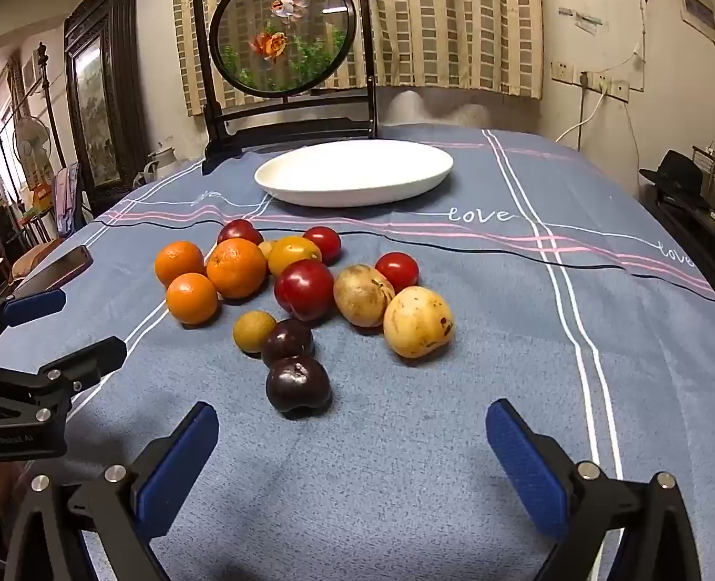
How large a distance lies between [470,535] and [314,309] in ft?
0.497

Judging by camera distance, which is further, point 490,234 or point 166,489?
point 490,234

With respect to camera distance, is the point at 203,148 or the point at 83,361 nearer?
the point at 83,361

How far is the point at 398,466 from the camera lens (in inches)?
5.07

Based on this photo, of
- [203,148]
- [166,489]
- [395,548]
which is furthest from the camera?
[203,148]

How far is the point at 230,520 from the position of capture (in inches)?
4.19

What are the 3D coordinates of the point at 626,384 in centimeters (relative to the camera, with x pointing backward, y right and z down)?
(-13.7, 16.2, 5.3)

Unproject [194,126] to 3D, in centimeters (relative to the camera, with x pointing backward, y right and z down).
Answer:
(-130.0, -79.1, -82.1)

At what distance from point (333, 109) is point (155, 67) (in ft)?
3.384

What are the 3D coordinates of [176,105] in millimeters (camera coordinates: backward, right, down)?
(-1246, -895, -945)

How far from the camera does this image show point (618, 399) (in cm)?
13.1

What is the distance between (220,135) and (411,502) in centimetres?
73.4

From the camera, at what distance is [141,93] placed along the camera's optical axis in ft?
3.949

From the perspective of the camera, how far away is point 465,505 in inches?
4.30

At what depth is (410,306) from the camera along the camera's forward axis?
16.7cm

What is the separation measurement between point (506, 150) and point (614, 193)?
203 mm

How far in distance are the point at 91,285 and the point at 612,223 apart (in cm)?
60.5

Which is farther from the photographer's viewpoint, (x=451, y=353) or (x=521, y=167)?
(x=521, y=167)

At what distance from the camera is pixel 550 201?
0.327m

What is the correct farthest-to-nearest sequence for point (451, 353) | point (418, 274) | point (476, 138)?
point (476, 138) > point (418, 274) > point (451, 353)

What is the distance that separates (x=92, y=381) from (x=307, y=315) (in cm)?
13.3

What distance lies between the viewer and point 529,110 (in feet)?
3.070

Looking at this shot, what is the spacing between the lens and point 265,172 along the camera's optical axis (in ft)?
1.356
